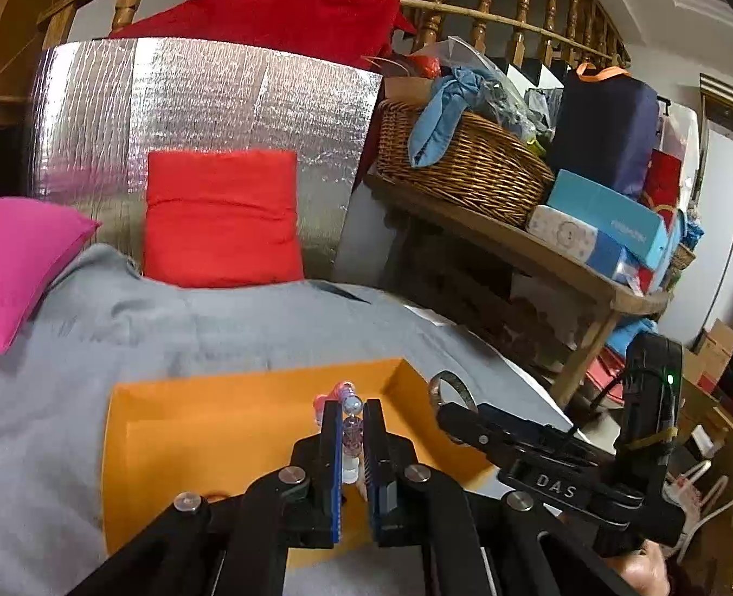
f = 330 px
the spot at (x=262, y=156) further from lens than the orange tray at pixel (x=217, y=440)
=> Yes.
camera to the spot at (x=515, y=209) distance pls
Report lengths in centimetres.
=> Approx. 74.1 centimetres.
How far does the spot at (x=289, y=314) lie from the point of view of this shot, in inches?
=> Approx. 23.9 inches.
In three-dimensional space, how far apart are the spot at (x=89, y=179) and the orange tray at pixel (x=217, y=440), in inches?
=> Approx. 31.4 inches.
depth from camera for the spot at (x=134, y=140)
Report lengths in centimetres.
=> Approx. 63.3 centimetres.
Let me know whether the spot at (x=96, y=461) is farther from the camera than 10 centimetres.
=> Yes.
